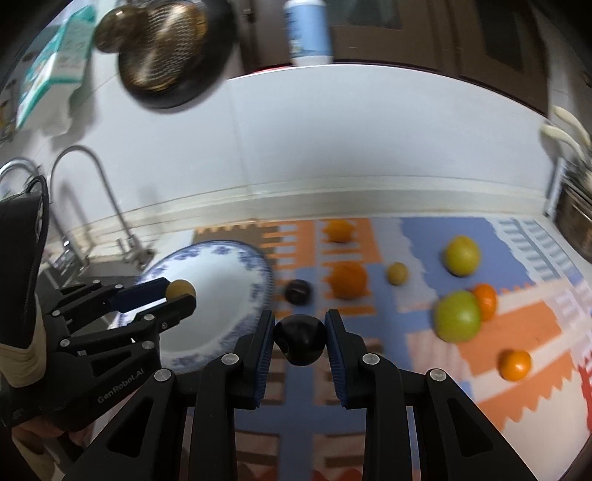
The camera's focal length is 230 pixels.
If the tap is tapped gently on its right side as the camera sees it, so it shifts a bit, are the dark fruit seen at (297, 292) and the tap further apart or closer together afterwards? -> further apart
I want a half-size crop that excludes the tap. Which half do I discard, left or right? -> left
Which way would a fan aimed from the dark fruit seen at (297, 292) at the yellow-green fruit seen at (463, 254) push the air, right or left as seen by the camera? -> right
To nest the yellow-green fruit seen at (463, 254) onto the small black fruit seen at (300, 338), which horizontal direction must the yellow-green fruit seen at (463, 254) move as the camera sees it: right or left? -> left
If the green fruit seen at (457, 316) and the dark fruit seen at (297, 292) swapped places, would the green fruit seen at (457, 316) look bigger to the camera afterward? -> no
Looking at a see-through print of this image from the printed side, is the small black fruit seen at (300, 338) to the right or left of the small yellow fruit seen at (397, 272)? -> left
